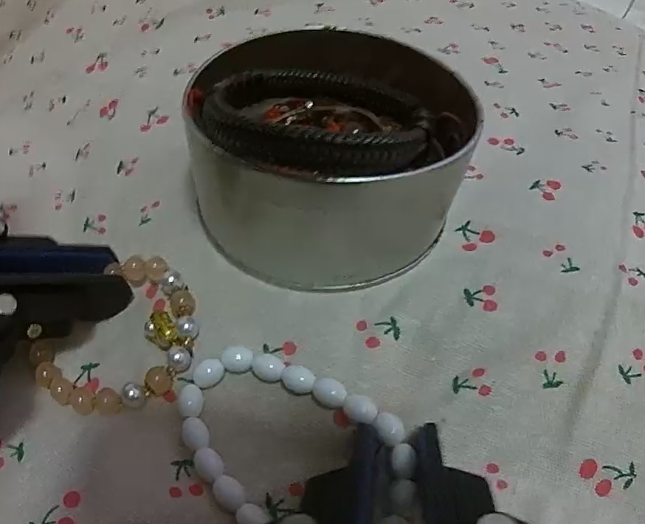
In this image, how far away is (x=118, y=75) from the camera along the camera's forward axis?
237 mm

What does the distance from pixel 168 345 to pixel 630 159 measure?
0.226 meters

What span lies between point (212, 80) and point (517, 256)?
0.124 metres

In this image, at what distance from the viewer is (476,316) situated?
0.444 feet

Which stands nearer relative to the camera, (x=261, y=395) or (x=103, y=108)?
(x=261, y=395)

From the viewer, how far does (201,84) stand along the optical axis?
144mm

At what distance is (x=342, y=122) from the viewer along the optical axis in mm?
160

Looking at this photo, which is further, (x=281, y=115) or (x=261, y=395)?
(x=281, y=115)

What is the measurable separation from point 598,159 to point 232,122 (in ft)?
0.563

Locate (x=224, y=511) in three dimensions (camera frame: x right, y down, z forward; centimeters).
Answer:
(-2.8, 6.4, 10.5)

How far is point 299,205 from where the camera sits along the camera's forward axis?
12.4cm

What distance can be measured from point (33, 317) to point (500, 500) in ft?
0.464

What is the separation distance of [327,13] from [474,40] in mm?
101

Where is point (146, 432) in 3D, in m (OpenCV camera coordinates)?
(-0.053, 0.047, 0.120)

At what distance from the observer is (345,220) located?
128 millimetres

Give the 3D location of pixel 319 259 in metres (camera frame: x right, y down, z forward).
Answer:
(-0.001, -0.001, 0.140)

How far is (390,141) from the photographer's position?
11.6 cm

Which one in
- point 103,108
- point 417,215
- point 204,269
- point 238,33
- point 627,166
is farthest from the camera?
point 238,33

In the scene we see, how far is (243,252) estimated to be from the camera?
149 millimetres

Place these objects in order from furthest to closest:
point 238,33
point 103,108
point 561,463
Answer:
point 238,33, point 103,108, point 561,463

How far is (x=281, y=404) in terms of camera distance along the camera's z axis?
4.94 inches

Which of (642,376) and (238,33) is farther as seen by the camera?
(238,33)

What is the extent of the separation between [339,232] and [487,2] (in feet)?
0.997
